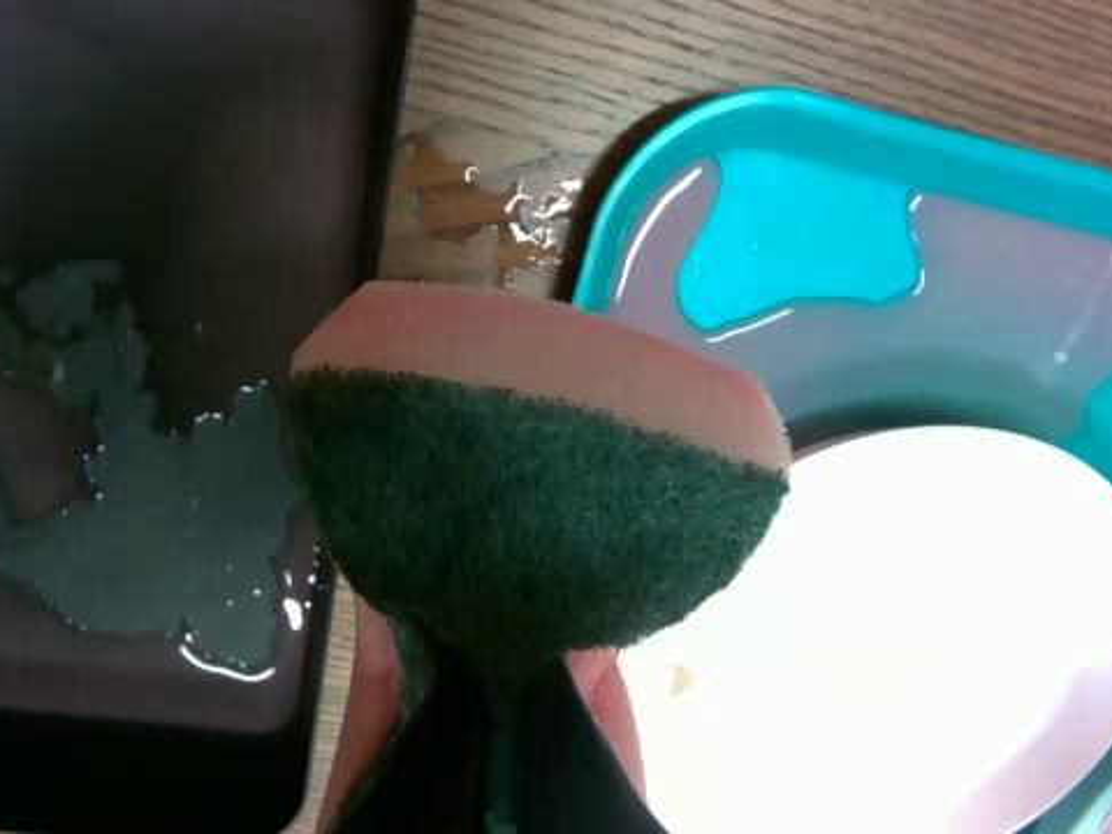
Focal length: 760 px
Q: Figure out the length of the dark green sponge. Report lengths in cm.
A: 4.9
Q: Of the two, the white plate and the turquoise tray at pixel column 851, row 274, which is closest to the camera?
A: turquoise tray
Q: Give me the direct distance from the turquoise tray at pixel column 851, row 274 to the white plate at pixel column 893, row 691. Report lengths in cm.
A: 15.5
Q: Tell me if the dark green sponge is wider than 4 cm. True or false?
A: False.
Q: What's the range from the camera to the dark green sponge in cm?
A: 8.1
